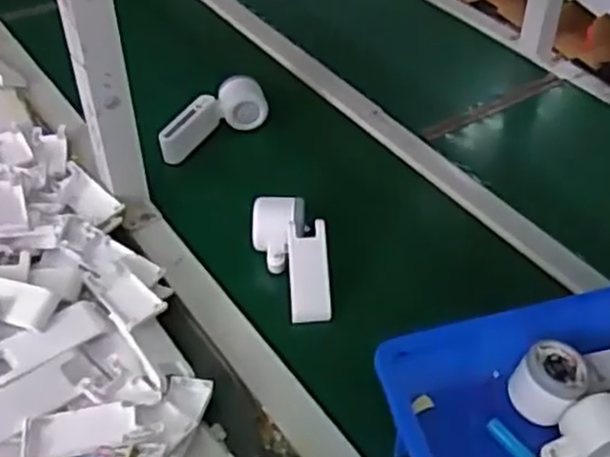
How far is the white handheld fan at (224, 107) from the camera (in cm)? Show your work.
Endpoints: (158, 143), (264, 93)
Actual span ~ 15.1 cm
Span in pixels = sqrt((264 - 158)**2 + (143 - 93)**2) = 117 px
Focal length ~ 720 px
Depth = focal length * actual span / span in pixels = 720 * 15.1 / 117 = 92.9 cm
